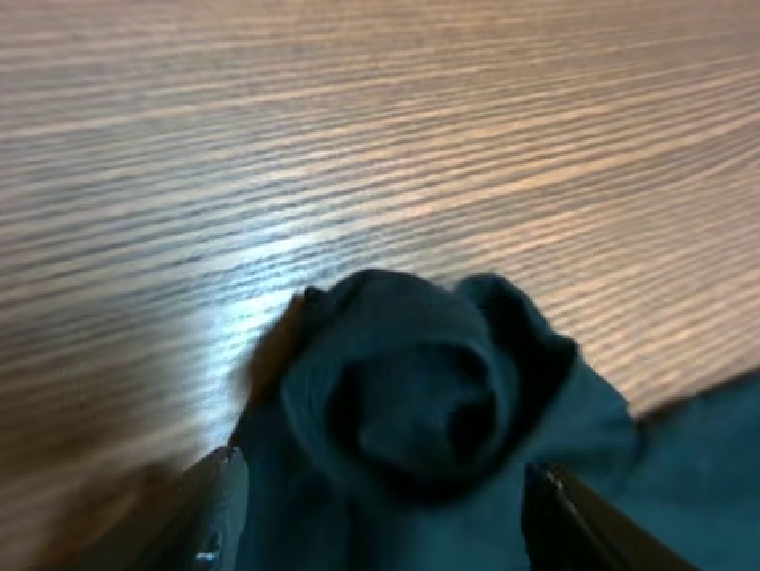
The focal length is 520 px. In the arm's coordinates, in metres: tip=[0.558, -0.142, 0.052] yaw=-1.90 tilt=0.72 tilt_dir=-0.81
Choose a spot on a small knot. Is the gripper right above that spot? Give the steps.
Small knot: at (404, 386)
Where the gripper would land: (316, 444)
Offset right in the image ≈ 0.024 m
Offset up in the image ≈ 0.017 m
Image right, in the arm's axes = (cos(yaw), sin(yaw)) = (cos(-1.90), sin(-1.90)) = (-0.323, -0.946)
Image up, in the arm's axes = (-sin(yaw), cos(yaw)) = (0.946, -0.323)
Move = offset right · image right + offset up · image up = 0.024 · (-0.323, -0.946) + 0.017 · (0.946, -0.323) = (0.008, -0.028) m
Goal = tip + move = (0.558, -0.142) + (0.008, -0.028) = (0.566, -0.170) m
Length of the move = √(0.008² + (-0.028)²) = 0.029 m
Lined up (within 0.02 m)? 0.029 ≥ 0.02, so no
